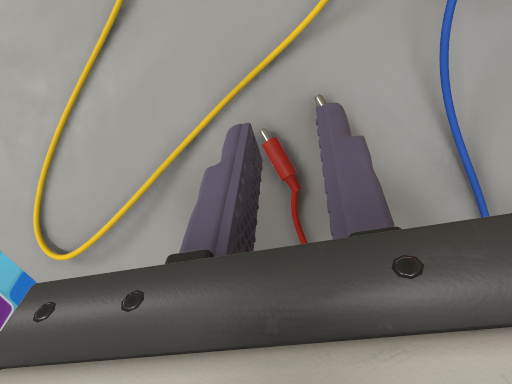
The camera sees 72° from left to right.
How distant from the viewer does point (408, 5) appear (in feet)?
0.700

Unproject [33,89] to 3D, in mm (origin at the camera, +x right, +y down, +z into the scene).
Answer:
(-167, -77, 267)

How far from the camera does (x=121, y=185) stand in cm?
25.0

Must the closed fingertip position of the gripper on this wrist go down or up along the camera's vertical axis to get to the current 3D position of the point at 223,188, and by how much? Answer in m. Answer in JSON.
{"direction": "down", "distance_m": 0.023}

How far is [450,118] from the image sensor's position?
0.189m

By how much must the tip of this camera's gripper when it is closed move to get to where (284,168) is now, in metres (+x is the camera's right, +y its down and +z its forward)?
(0.004, 0.010, 0.066)

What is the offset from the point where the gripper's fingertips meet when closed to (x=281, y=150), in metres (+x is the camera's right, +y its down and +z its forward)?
(0.002, -0.001, 0.068)

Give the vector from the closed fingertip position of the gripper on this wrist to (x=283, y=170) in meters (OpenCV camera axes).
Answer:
(0.003, 0.011, 0.066)

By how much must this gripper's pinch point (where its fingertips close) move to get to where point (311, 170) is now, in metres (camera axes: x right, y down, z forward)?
(0.022, 0.011, 0.073)

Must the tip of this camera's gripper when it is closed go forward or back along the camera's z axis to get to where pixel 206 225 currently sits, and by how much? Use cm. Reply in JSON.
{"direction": "back", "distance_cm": 5.0}

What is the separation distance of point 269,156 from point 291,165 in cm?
1.5

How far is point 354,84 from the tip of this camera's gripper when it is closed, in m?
0.094

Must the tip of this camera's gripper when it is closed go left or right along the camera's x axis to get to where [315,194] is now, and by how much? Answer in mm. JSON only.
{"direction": "right", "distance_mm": 24}

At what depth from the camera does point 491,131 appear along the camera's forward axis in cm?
20.3

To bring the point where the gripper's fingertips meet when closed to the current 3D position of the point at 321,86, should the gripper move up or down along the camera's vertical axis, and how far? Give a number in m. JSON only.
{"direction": "up", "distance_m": 0.042}

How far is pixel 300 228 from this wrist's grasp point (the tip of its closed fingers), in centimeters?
8.6

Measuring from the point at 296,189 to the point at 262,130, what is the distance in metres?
0.043

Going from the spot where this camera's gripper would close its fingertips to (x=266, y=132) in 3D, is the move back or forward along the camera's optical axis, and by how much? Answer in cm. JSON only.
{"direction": "forward", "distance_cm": 7.2}

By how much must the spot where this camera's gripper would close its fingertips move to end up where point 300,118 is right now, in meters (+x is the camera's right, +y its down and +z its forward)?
(0.015, -0.023, 0.075)
